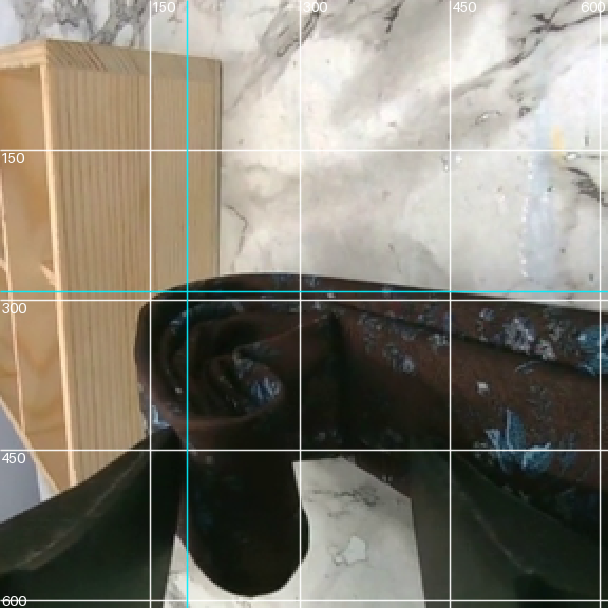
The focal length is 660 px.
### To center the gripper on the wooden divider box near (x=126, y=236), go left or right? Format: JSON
{"answer": "left"}

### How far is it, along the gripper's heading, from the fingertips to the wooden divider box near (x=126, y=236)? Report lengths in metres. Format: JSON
{"answer_m": 0.082}

